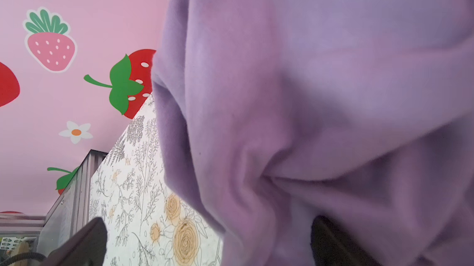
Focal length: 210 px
[request] How much does the wrist need to advance for the fingertips to be even with the lavender cloth near x=298, y=7? Tell me briefly.
[reply] Approx. 27 millimetres.
[request] Please report the left/right offset of the lavender cloth near x=298, y=7 from the gripper. Tell me briefly.
[reply] Looks like 36 millimetres right.
[request] What is the up/down distance the TCP must travel in the tool frame to align with the lavender cloth near x=298, y=7? Tell me briefly.
[reply] Looks like 85 millimetres up.
